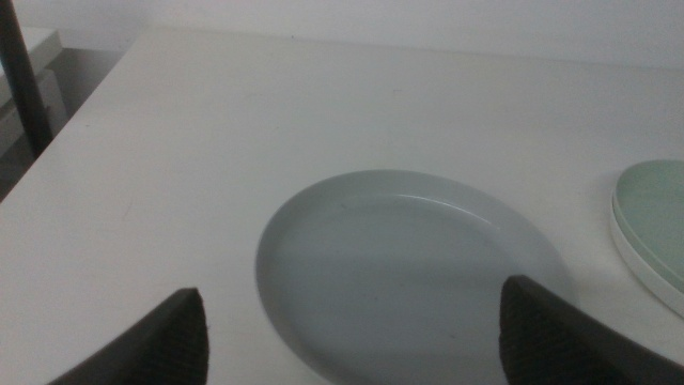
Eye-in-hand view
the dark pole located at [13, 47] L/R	Left.
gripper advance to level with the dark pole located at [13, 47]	0.278 m.
